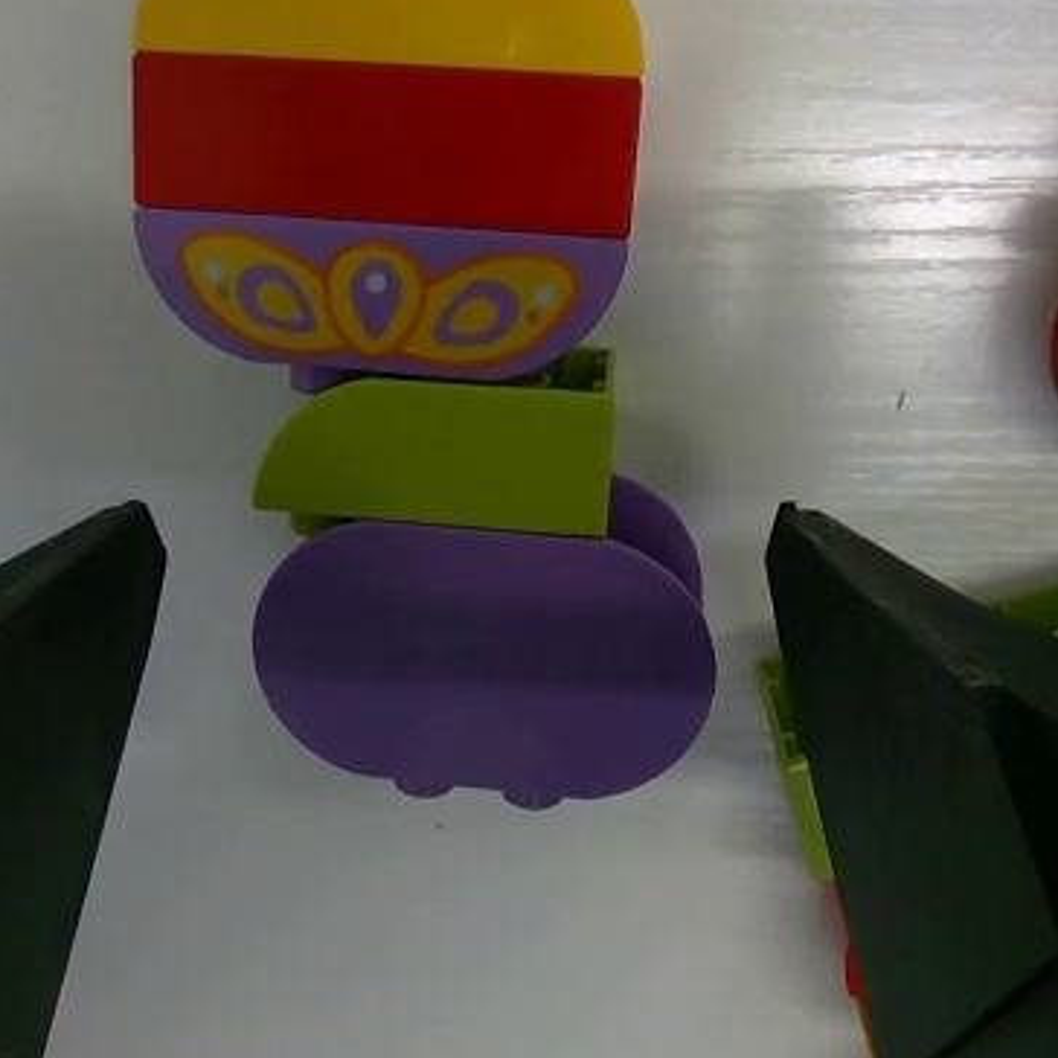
What would the purple block near 263,297 measure tip to tip?
I'd guess 5.6 centimeters.
I'd like the distance from the camera to the lime green lego near 510,457.
Around 14.8 centimeters.
For a 3.9 centimeters opening, is the purple block near 263,297 narrow enough? True or false?
true
